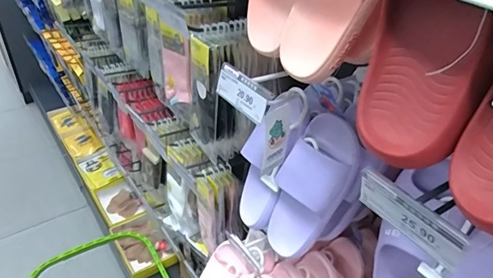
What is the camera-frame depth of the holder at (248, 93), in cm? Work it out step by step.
Edge pixels: (218, 78), (266, 110)
Actual size across the line of sight ~ 7.2 cm
Size in the image = sqrt((266 - 218)**2 + (110 - 78)**2) = 58 px
Focal length ~ 400 px
Distance = focal length * actual size / size in the image = 400 * 7.2 / 58 = 49.7 cm
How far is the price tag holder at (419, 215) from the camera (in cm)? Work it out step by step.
Edge pixels: (361, 177), (461, 256)
Actual size across the line of sight ~ 10.8 cm
Size in the image = sqrt((461 - 361)**2 + (256 - 177)**2) = 127 px
Distance = focal length * actual size / size in the image = 400 * 10.8 / 127 = 34.0 cm
